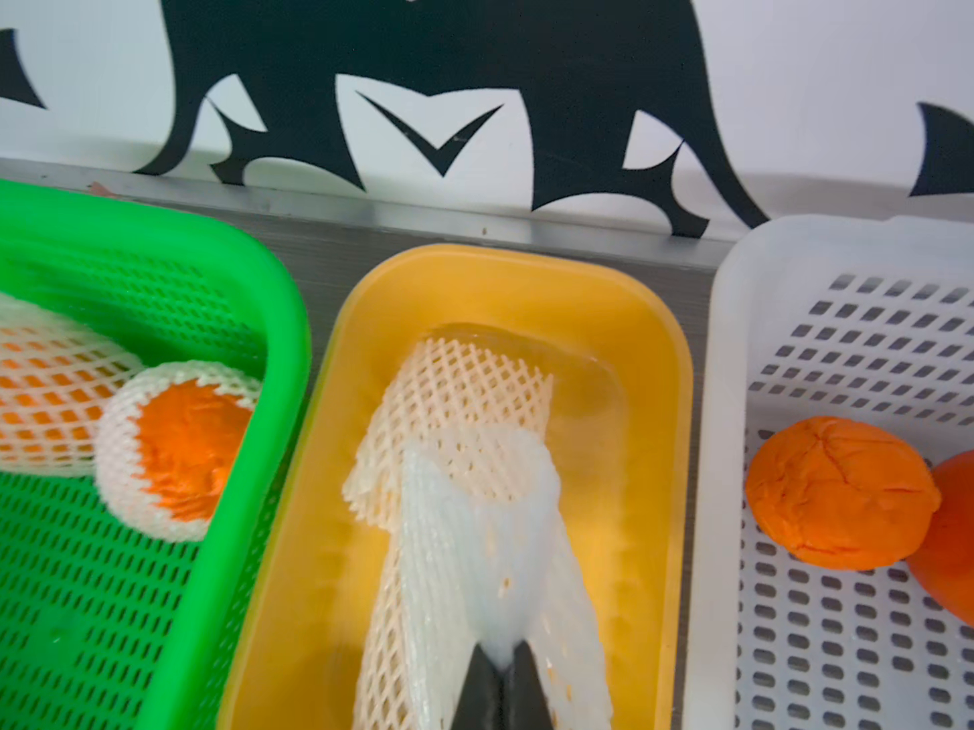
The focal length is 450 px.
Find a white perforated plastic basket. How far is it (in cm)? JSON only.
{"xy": [964, 336], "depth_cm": 19.0}
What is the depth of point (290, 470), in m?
0.188
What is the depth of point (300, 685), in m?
0.199
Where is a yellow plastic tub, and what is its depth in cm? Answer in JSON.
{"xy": [572, 316], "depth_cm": 23.9}
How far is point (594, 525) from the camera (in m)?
0.239
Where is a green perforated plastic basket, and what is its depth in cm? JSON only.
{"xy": [85, 620], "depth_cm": 23.6}
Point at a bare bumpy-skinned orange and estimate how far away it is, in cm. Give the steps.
Position in the image: (844, 497)
Opposite edges: (808, 562), (872, 426)
Size in pixels = sqrt((872 - 808)^2 + (562 - 426)^2) = 150 px
Actual size: about 6.0 cm
Distance from the camera = focal length * actual size / size in pixels = 450 * 6.0 / 150 = 18.0 cm
